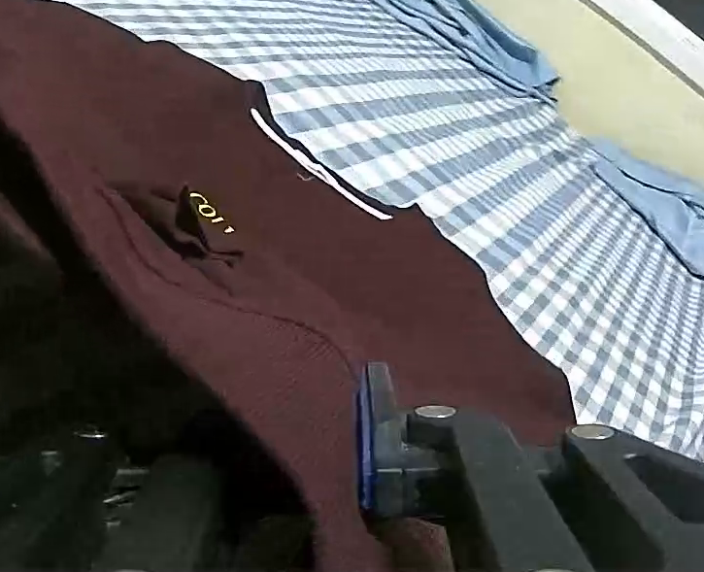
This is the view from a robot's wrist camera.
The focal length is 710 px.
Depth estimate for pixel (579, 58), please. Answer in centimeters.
Roughly 139.0 cm
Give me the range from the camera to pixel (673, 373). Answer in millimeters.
Roughly 806 mm
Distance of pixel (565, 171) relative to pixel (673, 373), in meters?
Roughly 0.456 m
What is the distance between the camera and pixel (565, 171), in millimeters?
Roughly 1152 mm
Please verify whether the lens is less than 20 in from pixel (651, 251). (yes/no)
No
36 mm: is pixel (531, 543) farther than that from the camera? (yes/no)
Yes
